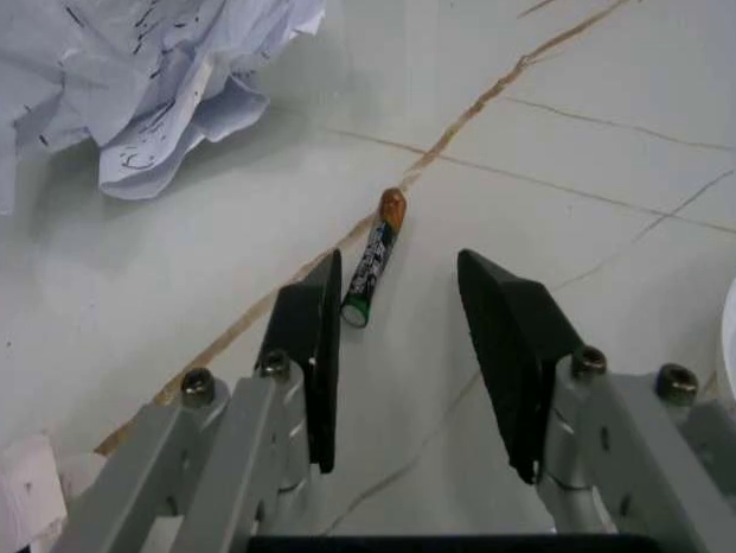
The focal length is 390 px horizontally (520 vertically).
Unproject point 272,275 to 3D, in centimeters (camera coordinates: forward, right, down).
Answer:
(13.2, -3.3, 0.0)

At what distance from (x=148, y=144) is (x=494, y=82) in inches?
6.01

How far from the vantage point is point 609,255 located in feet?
0.41

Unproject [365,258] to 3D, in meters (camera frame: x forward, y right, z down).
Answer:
(0.128, -0.001, -0.005)

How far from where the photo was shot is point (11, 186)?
13.6 cm

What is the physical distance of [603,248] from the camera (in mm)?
128

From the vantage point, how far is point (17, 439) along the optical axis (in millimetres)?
109

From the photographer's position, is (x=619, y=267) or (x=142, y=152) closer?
(x=619, y=267)

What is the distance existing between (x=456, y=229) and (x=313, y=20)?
0.281ft

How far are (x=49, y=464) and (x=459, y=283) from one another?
12.7 centimetres

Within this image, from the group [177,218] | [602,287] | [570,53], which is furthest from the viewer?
[570,53]

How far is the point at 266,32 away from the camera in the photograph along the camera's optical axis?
6.18 inches

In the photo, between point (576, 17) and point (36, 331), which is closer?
point (36, 331)

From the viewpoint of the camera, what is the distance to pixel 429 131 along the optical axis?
16.5 centimetres

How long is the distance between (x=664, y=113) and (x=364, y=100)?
0.415 feet

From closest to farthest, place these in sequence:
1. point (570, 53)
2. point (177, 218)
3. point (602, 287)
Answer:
1. point (602, 287)
2. point (177, 218)
3. point (570, 53)

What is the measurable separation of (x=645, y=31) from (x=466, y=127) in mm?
109

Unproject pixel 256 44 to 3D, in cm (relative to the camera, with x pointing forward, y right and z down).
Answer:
(15.8, -4.6, -7.2)

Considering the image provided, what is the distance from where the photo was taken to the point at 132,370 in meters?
0.12

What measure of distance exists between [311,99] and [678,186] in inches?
5.95

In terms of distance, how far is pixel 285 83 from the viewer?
190 mm

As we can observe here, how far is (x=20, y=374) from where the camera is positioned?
119 mm

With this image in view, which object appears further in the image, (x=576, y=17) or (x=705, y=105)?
(x=576, y=17)
